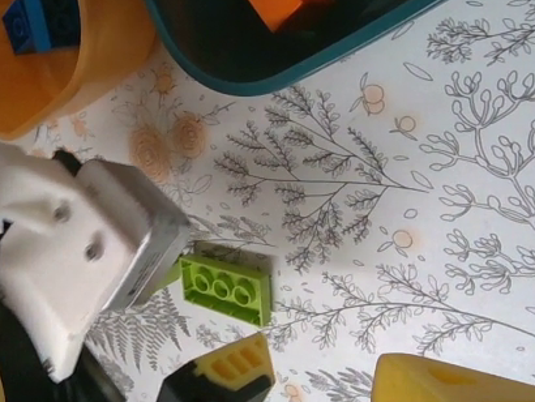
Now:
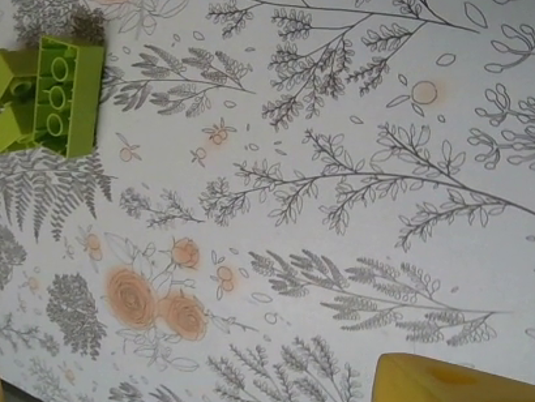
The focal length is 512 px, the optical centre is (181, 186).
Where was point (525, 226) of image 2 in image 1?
[512, 339]
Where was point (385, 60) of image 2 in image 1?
[366, 216]
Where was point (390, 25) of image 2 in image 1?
[362, 190]
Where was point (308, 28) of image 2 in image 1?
[303, 196]
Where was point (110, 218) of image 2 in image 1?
[192, 349]
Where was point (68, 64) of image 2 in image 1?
hidden
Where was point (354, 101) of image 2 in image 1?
[352, 248]
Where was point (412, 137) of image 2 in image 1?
[404, 273]
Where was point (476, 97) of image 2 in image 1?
[442, 240]
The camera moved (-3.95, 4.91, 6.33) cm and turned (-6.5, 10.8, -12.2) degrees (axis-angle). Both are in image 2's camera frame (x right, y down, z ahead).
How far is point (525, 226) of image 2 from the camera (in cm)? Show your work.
Same point in image 1: (512, 339)
Lens distortion: small
With the camera's turn undone = (512, 339) rotated by (6.5, -10.8, 12.2) degrees = (354, 316)
Parallax in x = 354 − 525 = -171 px
Pixels from centre = 354 − 181 = 173 px
Depth = (focal length × move right − pixels from centre × move ahead) ÷ parallax = (512 × (-3.95) − 173 × 6.33) ÷ (-171) = (-2022.4 − 1095.09) ÷ (-171) = -3117.49 ÷ (-171) = 18.2 cm
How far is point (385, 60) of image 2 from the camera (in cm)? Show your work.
Same point in image 1: (366, 216)
Lens distortion: small
With the camera's turn undone = (366, 216) rotated by (6.5, -10.8, 12.2) degrees = (259, 185)
Parallax in x = 259 − 385 = -126 px
Pixels from centre = 259 − 181 = 78 px
Depth = (focal length × move right − pixels from centre × move ahead) ÷ parallax = (512 × (-3.95) − 78 × 6.33) ÷ (-126) = (-2022.4 − 493.74) ÷ (-126) = -2516.14 ÷ (-126) = 20.0 cm
